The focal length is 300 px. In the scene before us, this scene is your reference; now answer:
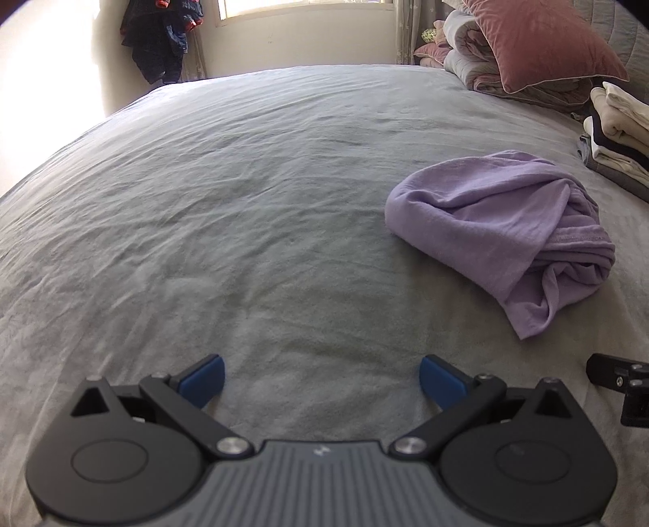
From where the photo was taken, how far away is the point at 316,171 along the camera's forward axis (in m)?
0.289

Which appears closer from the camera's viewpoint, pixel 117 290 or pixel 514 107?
pixel 117 290

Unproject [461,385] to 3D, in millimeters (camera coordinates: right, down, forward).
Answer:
(49, 35, 96)

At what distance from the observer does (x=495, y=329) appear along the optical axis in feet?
0.496

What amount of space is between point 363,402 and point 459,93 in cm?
79.8

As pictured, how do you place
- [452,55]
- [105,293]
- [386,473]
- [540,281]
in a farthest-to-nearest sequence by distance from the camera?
[452,55]
[105,293]
[540,281]
[386,473]

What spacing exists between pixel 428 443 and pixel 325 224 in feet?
0.596

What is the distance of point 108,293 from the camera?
0.614 feet

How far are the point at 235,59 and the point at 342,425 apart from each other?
8.816ft

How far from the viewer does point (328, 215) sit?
23.1cm

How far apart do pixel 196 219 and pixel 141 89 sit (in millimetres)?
2363

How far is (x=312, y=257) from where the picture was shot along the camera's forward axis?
19.6 cm

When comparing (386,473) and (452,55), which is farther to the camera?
(452,55)

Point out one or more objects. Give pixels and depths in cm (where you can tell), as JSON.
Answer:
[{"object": "crumpled lilac garment", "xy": [503, 231], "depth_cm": 15.9}, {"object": "grey bedspread", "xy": [243, 182], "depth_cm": 28.5}, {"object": "pink pillow", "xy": [539, 41]}]

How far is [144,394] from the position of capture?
7.8 cm

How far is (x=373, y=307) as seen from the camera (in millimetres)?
168

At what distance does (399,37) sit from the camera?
1.576m

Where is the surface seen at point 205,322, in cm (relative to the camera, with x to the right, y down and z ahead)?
(-6.7, 2.1, 16.5)
